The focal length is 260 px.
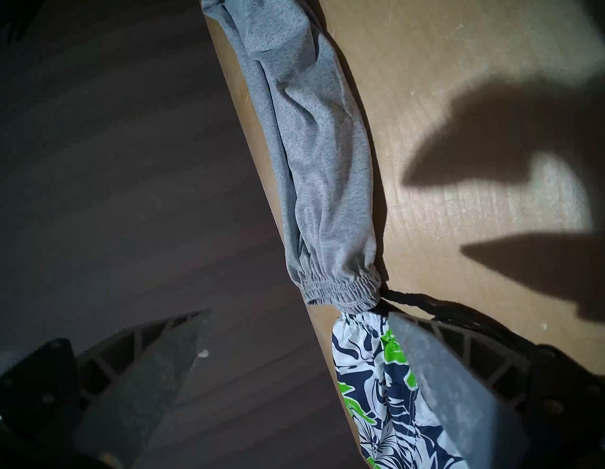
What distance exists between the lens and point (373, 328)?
0.231m

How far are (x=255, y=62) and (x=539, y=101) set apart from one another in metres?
0.265

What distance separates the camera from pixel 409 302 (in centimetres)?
19.7

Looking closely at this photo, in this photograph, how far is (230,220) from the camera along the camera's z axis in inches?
36.57

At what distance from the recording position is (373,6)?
12.4cm

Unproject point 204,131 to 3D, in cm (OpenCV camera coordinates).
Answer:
(-34.3, -35.9, 87.5)

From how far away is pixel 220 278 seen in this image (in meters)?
0.931

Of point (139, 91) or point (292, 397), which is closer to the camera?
point (139, 91)

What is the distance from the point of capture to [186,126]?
2.798ft

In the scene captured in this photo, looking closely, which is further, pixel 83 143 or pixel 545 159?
pixel 83 143

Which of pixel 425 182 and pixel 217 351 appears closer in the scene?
pixel 425 182

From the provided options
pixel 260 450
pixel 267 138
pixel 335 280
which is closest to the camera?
pixel 335 280

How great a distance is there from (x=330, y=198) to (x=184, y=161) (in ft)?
2.729

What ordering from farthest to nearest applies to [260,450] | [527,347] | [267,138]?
[260,450], [267,138], [527,347]

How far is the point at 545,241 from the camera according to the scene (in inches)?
3.71

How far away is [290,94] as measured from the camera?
16.9 cm

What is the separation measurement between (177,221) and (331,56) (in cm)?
84.1

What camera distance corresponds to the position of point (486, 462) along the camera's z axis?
0.049 meters

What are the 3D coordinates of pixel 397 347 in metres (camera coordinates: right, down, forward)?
(0.082, 0.097, 0.214)

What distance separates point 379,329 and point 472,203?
143 millimetres

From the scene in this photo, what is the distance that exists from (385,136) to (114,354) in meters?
0.172

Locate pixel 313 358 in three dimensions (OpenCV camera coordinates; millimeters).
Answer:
(46, 536, 1079)

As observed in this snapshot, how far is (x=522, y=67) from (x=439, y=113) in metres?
0.046
